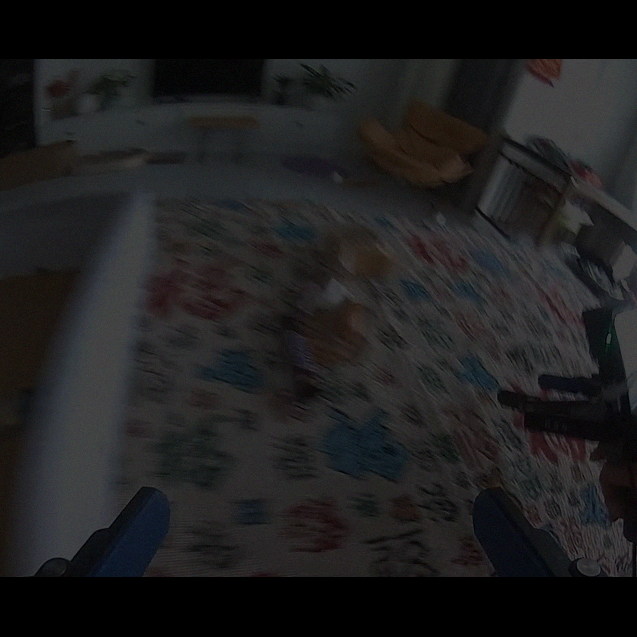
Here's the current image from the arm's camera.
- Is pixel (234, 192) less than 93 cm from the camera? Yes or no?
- no
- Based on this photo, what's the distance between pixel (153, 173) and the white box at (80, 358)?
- about 232.7 cm
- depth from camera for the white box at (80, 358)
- about 17.1 cm
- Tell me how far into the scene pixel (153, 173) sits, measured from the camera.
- about 205.8 cm
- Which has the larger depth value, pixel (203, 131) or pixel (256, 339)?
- pixel (203, 131)
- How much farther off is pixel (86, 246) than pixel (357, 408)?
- about 6.1 cm
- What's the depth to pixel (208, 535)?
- about 20.0 cm
